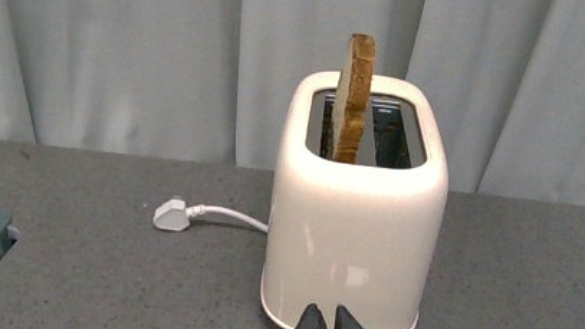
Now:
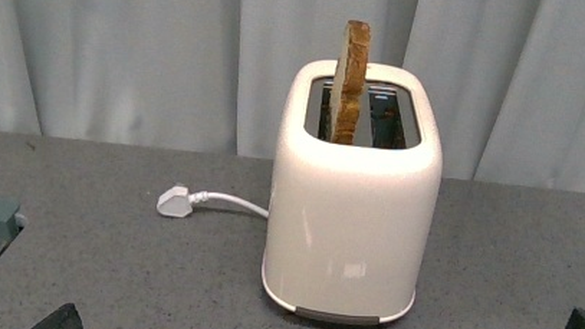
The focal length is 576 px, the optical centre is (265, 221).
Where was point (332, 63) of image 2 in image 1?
[335, 75]
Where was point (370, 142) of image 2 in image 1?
[373, 159]
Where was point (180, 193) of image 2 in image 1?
[177, 206]
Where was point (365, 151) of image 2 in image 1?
[369, 170]
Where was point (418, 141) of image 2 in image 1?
[424, 159]
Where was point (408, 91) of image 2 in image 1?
[413, 105]
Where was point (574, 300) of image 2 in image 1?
[581, 321]
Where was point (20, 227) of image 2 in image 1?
[13, 240]
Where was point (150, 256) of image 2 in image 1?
[145, 272]
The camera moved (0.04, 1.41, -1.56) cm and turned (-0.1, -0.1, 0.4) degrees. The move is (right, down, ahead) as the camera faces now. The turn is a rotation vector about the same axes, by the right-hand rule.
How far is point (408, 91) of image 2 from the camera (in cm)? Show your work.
Same point in image 1: (413, 105)
Lens distortion: small
Corrected for the turn = (413, 105) rotated by (0.1, 0.1, -0.4) degrees = (413, 103)
Shift in y = 103 - 91 = 12 px
Pixels from centre = 103 - 221 = -118 px
Depth = (focal length * move down - pixels from centre * move ahead) / shift = (576 * 1.41 - (-118) * (-1.56)) / 12 = (812.16 - 184.08) / 12 = 628.08 / 12 = 52.3 cm
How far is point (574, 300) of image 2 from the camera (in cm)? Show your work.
Same point in image 1: (581, 321)
Lens distortion: small
Corrected for the turn = (581, 321) rotated by (0.1, 0.1, -0.4) degrees = (583, 318)
Shift in y = 318 - 300 = 18 px
Pixels from centre = 318 - 221 = 97 px
Depth = (focal length * move down - pixels from centre * move ahead) / shift = (576 * 1.41 - 97 * (-1.56)) / 18 = (812.16 - (-151.32)) / 18 = 963.48 / 18 = 53.5 cm
